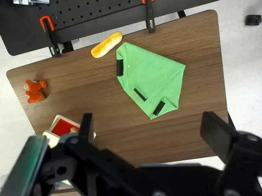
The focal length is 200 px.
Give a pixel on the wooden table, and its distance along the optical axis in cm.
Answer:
[81, 79], 61.0 cm

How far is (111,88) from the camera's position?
0.615 meters

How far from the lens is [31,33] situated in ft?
1.842

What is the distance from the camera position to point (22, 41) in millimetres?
573

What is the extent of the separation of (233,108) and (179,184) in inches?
57.00

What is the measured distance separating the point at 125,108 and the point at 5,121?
54.56 inches

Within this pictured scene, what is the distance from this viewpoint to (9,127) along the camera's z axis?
1.586m

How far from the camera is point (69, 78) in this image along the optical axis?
24.06 inches

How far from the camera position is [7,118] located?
155.1 centimetres

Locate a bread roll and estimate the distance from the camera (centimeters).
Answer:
(106, 45), 55.4 centimeters

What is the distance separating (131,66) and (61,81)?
0.228m

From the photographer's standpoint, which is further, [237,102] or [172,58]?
[237,102]

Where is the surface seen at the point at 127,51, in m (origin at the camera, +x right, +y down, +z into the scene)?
(-0.011, -0.131, 0.558)

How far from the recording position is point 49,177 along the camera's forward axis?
0.107 metres

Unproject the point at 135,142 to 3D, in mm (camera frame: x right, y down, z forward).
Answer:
(15, 154, 690)

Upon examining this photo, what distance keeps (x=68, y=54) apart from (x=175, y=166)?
1.812ft

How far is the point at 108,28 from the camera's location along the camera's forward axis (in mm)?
546

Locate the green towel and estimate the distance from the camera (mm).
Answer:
(152, 76), 578 mm

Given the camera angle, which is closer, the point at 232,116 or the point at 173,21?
the point at 173,21

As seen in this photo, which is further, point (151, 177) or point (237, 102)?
point (237, 102)
